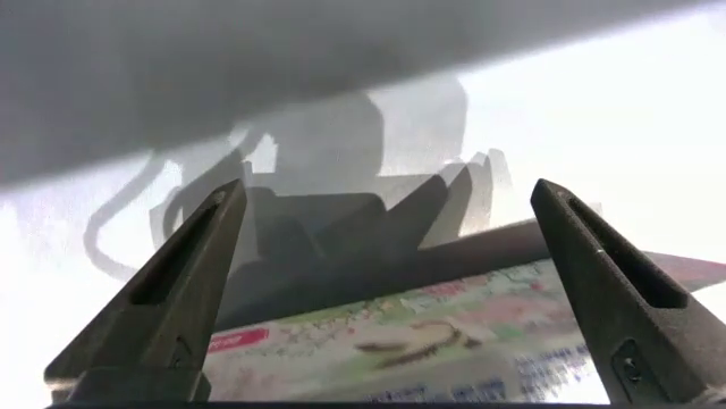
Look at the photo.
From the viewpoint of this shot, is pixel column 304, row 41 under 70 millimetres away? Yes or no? No.
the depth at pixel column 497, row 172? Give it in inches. Around 6.3 inches.
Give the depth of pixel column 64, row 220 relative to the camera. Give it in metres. Around 0.133 metres.
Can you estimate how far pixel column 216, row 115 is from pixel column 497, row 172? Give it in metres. Around 0.116 metres.
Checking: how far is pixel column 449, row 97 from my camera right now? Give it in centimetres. Around 15.2 centimetres.
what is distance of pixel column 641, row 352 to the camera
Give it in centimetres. Around 7.7 centimetres.
